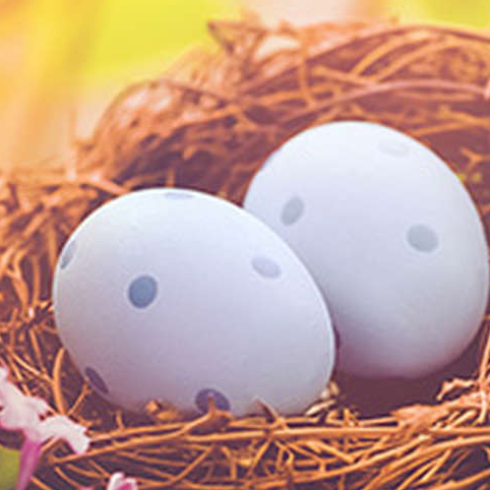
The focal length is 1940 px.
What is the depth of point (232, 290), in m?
0.279
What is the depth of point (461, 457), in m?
0.250
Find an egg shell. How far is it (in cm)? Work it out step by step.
Location: (191, 306)
Edges: (59, 256), (331, 361)
Apparent size = √((331 - 59)² + (361 - 256)²) = 292 px
True size ≈ 4.2 cm
Distance from the camera = focal length × true size / apparent size = 1940 × 4.2 / 292 = 27.9 cm
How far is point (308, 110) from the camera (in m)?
0.316
